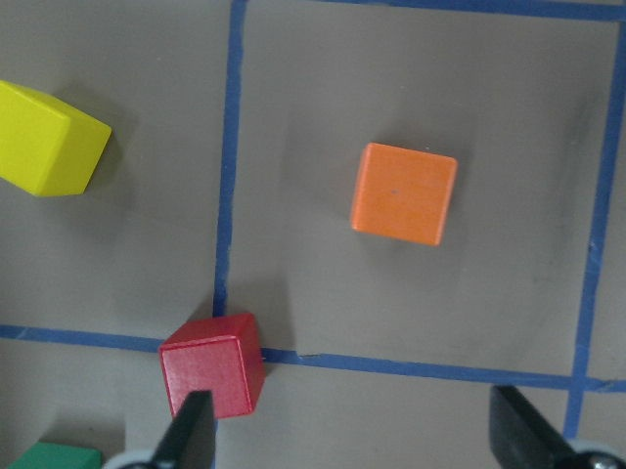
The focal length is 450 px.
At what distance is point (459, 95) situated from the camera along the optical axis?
0.287 m

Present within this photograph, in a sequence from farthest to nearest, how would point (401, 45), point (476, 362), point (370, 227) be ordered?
point (476, 362) > point (401, 45) > point (370, 227)

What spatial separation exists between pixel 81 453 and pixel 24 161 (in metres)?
0.205

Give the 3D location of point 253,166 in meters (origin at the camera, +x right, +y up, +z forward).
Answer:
(-0.040, 0.045, 0.298)

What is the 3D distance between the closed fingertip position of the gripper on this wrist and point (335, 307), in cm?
14.6

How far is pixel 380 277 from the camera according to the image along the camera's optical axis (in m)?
0.303

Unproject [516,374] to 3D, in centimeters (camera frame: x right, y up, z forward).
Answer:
(13.6, -9.4, 30.6)

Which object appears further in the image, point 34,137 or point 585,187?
point 585,187

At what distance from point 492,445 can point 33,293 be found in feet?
1.001

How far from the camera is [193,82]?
293 millimetres

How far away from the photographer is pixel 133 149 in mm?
300

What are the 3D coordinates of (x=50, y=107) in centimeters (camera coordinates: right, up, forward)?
(-14.7, 7.0, 25.2)

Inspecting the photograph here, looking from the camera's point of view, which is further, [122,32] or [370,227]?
[122,32]

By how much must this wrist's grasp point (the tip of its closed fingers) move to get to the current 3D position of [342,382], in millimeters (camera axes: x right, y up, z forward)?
(7, -44, 152)

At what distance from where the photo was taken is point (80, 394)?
1.055ft

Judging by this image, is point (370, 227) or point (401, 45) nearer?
point (370, 227)

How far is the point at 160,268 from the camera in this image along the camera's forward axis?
309mm

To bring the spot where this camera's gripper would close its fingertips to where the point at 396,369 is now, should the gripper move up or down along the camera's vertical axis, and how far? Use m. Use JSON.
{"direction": "down", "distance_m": 0.034}

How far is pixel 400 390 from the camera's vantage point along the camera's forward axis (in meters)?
0.311

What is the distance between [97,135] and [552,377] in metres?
0.335

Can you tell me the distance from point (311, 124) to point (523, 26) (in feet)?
0.473

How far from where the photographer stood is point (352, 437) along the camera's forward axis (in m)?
0.316

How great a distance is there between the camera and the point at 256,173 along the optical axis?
0.298 m

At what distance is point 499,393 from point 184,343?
7.20 inches

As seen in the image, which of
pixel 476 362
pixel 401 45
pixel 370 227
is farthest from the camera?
pixel 476 362

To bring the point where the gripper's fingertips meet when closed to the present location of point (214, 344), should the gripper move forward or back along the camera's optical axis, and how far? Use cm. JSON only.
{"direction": "forward", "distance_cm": 10.2}

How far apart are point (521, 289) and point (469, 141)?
10.3cm
